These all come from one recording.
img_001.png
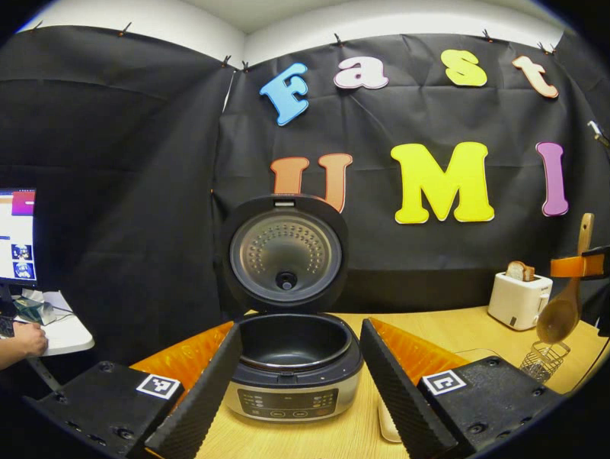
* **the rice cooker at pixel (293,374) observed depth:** 23 centimeters
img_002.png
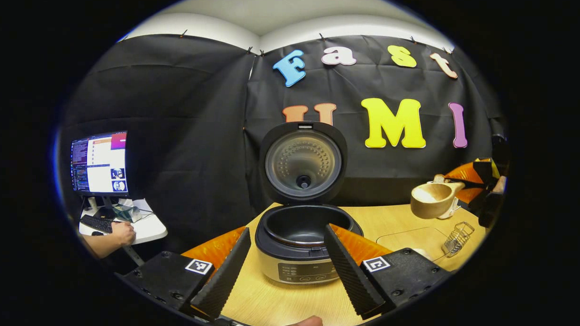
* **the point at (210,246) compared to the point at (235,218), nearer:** the point at (210,246)
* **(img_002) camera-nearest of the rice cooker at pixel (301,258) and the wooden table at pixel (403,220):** the rice cooker
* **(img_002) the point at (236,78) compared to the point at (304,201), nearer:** the point at (304,201)
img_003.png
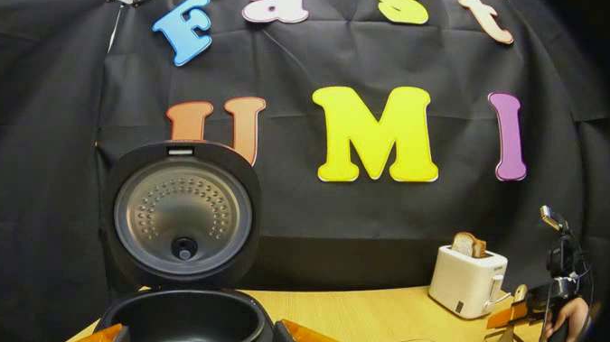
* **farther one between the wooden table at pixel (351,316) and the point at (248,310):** the wooden table at pixel (351,316)
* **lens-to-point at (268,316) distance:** 30 centimeters
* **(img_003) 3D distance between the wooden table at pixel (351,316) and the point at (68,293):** 89 centimeters
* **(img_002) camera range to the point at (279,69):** 86 centimeters
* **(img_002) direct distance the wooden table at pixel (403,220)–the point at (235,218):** 97 centimeters
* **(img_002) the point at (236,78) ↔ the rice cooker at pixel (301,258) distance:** 114 centimeters
